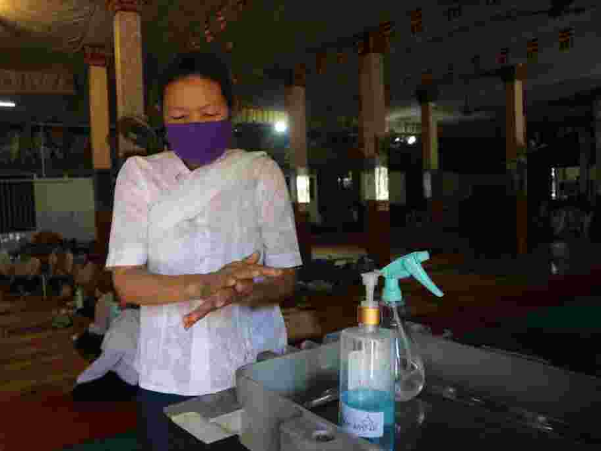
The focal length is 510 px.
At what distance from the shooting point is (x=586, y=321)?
16.5ft

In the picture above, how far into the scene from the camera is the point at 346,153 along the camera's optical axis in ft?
59.2

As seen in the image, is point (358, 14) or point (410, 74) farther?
point (410, 74)

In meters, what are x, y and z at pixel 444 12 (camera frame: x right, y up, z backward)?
(1.98, 2.91, -7.06)

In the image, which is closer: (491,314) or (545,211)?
(491,314)

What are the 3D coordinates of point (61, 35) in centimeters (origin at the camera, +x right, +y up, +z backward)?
(-314, 249, -670)

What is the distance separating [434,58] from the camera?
9646mm

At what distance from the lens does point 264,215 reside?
1166mm

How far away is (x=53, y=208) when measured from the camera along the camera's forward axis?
1219cm

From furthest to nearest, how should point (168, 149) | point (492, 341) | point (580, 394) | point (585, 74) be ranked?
point (585, 74)
point (492, 341)
point (168, 149)
point (580, 394)

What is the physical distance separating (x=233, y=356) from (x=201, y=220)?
0.30 m

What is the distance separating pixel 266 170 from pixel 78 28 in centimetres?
643

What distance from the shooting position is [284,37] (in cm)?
759

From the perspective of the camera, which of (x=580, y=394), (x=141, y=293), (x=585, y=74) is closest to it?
(x=580, y=394)

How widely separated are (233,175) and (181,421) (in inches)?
20.1

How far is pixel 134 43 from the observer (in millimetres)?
5442

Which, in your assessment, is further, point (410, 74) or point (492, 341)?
point (410, 74)

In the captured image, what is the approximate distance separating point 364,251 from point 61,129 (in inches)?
315

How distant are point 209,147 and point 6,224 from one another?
12.3 metres

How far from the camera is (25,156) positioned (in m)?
11.9

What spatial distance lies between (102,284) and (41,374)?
7.33 ft

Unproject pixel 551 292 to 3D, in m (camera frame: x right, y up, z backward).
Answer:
(3.15, -0.85, -6.47)

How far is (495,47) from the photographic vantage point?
9172 mm
